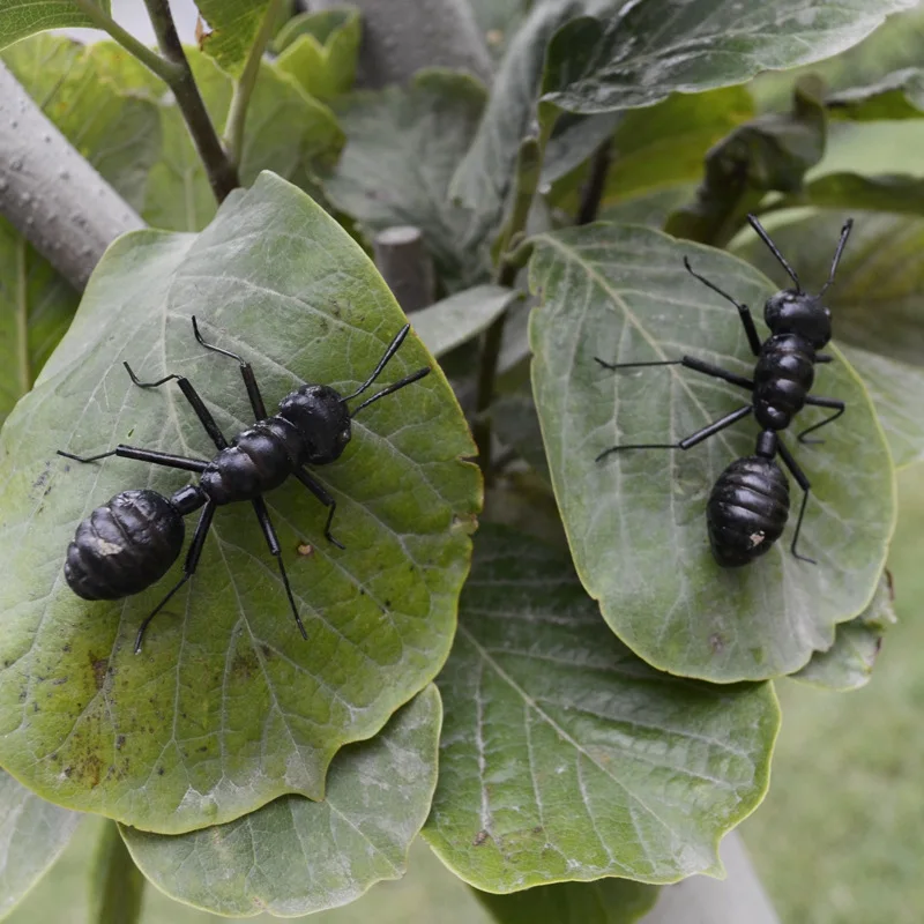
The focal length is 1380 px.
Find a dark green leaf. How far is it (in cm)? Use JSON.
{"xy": [676, 487], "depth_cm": 36.7}
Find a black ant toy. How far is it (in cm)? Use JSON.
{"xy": [228, 477], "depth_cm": 32.3}
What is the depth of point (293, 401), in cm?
32.7
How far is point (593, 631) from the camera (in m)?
0.388
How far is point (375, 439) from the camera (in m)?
0.337
